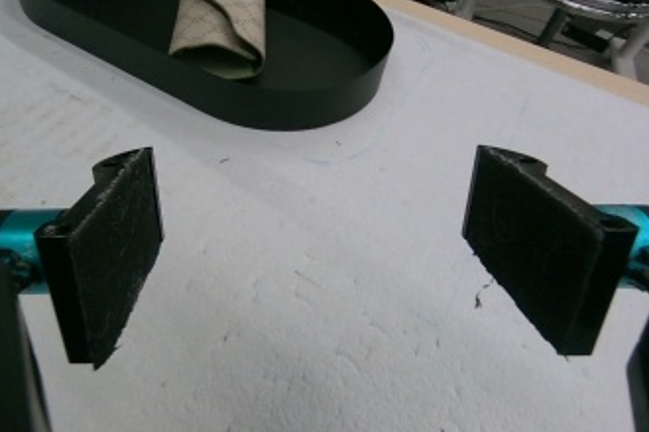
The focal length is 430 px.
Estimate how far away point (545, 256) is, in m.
0.083
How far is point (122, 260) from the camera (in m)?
0.087
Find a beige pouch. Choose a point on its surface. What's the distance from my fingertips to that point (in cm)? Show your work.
Where the fingertips would meet: pixel (312, 220), depth ~ 11.2 cm
Beige pouch: pixel (219, 22), depth ~ 26.9 cm
Ahead = object depth - fingertip depth = 26.9 - 11.2 = 15.7 cm
Right of the fingertips ~ -4.6 cm
Down from the fingertips ~ -11.6 cm
Distance = sqrt(ahead**2 + right**2 + down**2) = sqrt(15.7**2 + (-4.6)**2 + (-11.6)**2) = 20.1 cm
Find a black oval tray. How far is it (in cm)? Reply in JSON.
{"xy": [103, 2], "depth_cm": 32.7}
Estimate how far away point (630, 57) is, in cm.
151.8
